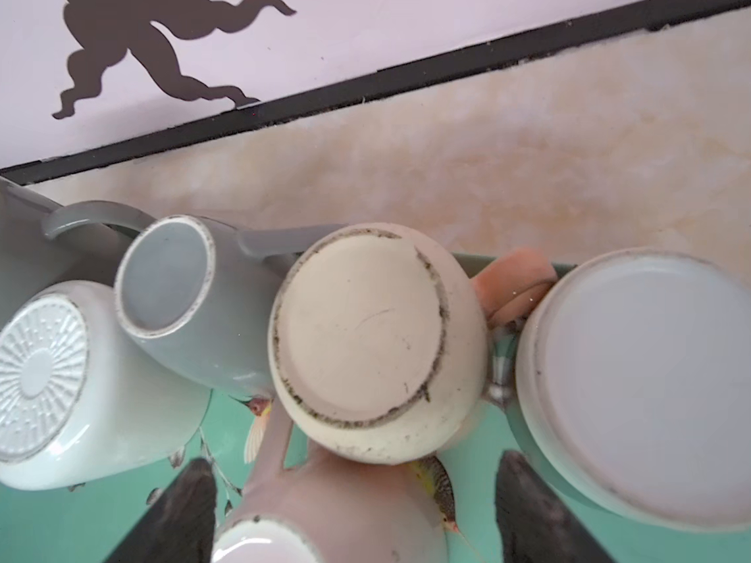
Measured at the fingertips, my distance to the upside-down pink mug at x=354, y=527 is 73 millimeters.
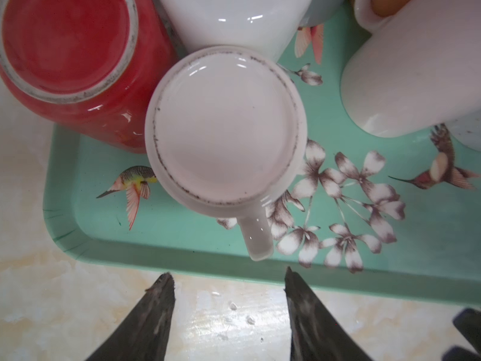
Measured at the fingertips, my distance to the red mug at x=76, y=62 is 119 millimeters.
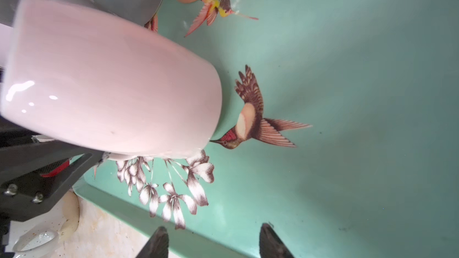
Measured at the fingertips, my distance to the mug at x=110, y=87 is 87 millimeters.
